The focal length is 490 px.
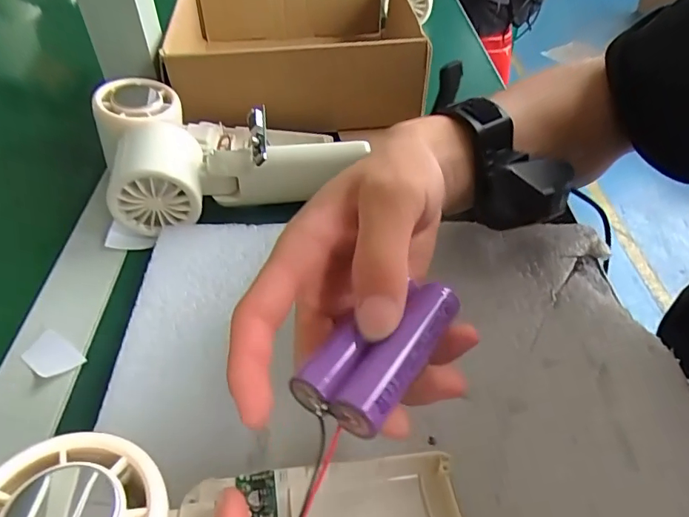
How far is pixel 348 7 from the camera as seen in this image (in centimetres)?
60.3

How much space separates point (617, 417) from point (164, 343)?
0.223m

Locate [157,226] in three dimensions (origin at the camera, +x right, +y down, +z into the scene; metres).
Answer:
(-0.121, -0.021, 0.315)

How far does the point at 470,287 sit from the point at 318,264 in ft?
0.410

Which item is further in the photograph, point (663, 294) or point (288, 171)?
point (663, 294)

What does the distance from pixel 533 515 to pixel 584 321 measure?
0.110 m

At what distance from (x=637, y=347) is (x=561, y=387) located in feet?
0.170

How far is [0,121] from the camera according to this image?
3.463 ft

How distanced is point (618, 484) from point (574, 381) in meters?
0.049

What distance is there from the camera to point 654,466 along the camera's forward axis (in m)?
0.211

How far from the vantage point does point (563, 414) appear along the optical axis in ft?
0.747

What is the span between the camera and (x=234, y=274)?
0.287 meters

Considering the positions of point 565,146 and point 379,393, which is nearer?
point 379,393

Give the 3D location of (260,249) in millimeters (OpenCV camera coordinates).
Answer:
(-51, -6, 299)

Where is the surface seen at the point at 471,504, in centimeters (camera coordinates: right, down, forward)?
(5.3, 10.3, 20.4)

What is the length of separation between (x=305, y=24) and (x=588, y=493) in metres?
0.603

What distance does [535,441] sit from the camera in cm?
22.0

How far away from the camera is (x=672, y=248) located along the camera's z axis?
4.582ft

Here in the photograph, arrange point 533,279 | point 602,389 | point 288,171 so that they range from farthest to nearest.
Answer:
point 288,171 > point 533,279 > point 602,389

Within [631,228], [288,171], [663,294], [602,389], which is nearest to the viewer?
[602,389]

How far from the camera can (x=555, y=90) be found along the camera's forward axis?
32.4cm

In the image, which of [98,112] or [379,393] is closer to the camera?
[379,393]

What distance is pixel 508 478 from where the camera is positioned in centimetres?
21.1
